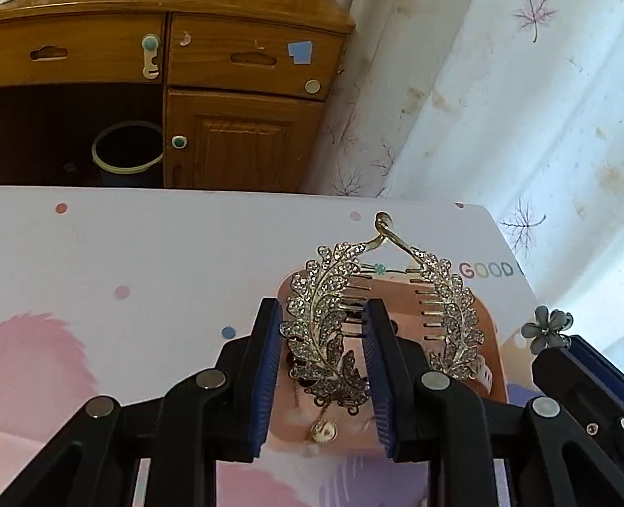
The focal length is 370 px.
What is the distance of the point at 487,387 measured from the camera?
0.742 ft

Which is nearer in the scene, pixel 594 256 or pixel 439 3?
pixel 594 256

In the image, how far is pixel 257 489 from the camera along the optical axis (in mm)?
206

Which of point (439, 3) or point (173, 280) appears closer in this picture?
point (173, 280)

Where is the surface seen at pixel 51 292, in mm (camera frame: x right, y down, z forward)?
(-209, 37, 243)

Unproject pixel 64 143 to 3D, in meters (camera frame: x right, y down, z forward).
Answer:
(-0.841, -0.348, 1.005)

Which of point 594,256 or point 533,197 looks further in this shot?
point 533,197

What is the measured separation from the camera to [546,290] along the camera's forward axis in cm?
36.2

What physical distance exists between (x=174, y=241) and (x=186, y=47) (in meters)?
0.463

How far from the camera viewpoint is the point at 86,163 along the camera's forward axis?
1054 millimetres

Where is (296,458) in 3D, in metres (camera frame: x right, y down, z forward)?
(-0.010, 0.141, 0.226)

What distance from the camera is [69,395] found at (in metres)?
0.205

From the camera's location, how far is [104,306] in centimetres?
25.3

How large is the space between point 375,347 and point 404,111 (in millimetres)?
482

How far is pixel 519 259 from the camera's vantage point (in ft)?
1.328

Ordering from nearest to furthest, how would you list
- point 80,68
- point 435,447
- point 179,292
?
point 435,447
point 179,292
point 80,68

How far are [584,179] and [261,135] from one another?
645 millimetres

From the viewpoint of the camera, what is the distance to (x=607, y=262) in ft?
0.920

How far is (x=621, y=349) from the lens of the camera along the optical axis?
253 millimetres

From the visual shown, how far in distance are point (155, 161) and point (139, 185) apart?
0.085 m

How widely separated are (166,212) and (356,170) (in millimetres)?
422

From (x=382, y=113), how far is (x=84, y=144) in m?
1.013

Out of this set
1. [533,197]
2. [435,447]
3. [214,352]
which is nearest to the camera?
[435,447]
